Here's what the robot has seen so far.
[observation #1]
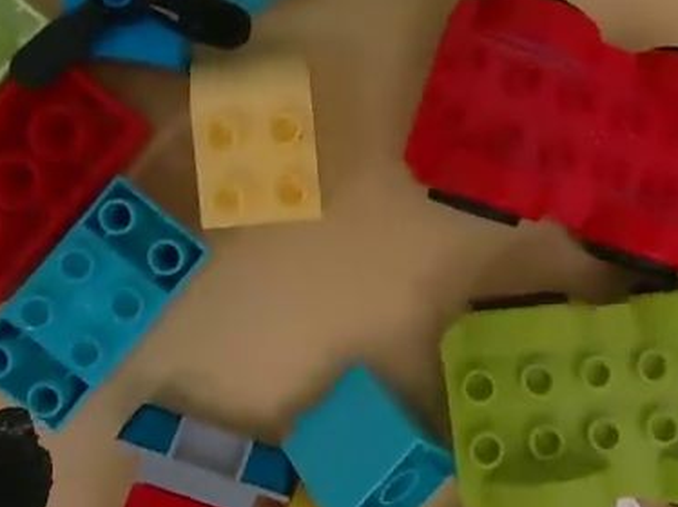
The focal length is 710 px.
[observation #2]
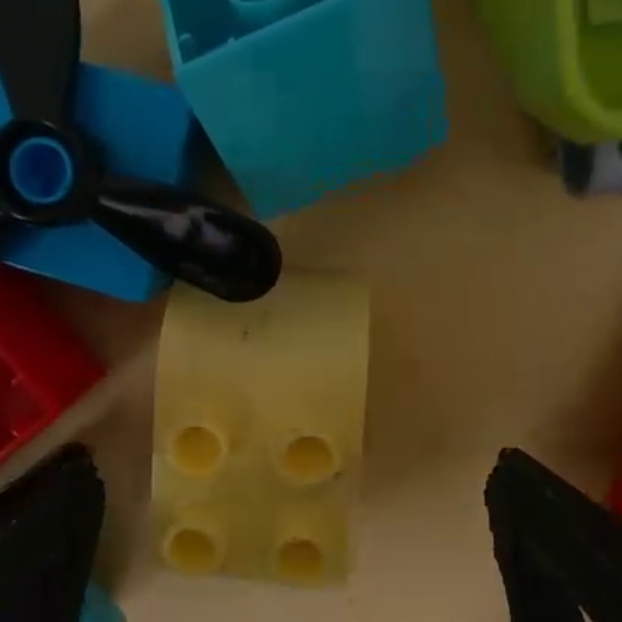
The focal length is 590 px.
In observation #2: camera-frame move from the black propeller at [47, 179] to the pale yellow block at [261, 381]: 1 inch right, 1 inch down and 0 inches forward
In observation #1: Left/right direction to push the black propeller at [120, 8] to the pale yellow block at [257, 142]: right.
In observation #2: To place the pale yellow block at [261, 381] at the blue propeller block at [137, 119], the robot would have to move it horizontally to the left in the image.
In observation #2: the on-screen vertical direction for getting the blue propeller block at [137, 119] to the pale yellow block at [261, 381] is down
